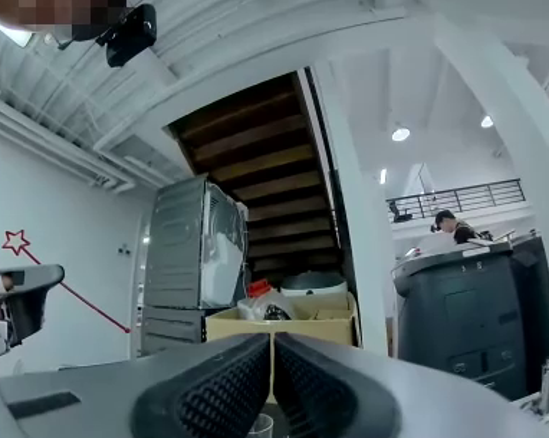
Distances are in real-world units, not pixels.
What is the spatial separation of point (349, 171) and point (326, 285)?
0.899m

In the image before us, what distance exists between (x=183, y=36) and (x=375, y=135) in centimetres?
576.4

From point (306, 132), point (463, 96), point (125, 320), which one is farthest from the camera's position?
point (463, 96)

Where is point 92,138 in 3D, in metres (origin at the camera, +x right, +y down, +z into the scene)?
(-2.053, -0.928, 1.979)

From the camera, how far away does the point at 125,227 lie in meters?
2.668

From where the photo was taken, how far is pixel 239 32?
4.193 ft

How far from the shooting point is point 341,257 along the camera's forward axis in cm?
256.4

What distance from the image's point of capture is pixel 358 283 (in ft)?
2.616

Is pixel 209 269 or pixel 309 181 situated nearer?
pixel 209 269

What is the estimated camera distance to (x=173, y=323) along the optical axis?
1.111 m

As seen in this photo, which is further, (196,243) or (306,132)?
(306,132)

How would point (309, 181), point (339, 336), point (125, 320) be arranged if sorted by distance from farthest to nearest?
1. point (125, 320)
2. point (309, 181)
3. point (339, 336)

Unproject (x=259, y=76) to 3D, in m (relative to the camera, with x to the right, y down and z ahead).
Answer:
(-0.108, -1.017, 1.404)

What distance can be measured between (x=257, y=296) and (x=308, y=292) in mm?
633

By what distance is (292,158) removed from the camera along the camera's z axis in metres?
1.954

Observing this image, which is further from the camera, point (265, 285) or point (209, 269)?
point (209, 269)

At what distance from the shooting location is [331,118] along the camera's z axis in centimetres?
110.4

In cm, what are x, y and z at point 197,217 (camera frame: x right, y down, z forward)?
(-46.6, -1.0, 128.0)

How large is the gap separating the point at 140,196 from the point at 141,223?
416mm

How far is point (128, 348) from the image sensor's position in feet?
7.496

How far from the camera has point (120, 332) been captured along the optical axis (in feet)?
7.412

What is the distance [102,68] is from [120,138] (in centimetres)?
68.1

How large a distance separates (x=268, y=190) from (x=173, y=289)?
1.352 metres
